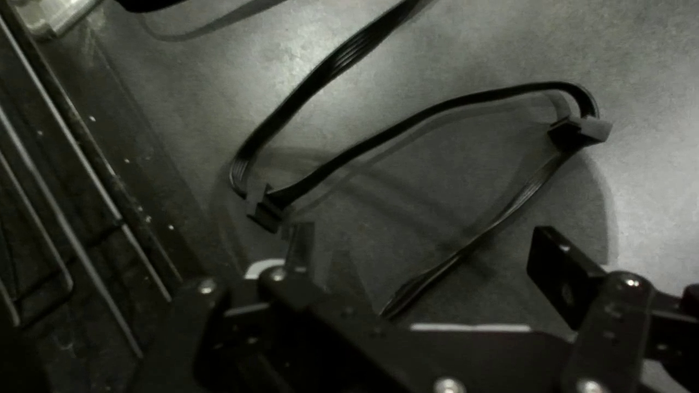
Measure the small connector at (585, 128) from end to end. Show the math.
Actual span ≈ 2.4 cm
Edges: (551, 139), (609, 122)
Span in pixels = √((609 - 551)² + (139 - 122)²) = 60 px
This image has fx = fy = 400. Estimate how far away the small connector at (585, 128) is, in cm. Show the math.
Depth = focal length × actual span / span in pixels = 400 × 2.4 / 60 = 16.0 cm
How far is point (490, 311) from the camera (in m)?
0.185
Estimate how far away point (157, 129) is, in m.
0.212
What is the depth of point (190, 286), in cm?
10.6
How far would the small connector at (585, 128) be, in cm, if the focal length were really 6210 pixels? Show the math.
Depth = focal length × actual span / span in pixels = 6210 × 2.4 / 60 = 248.4 cm
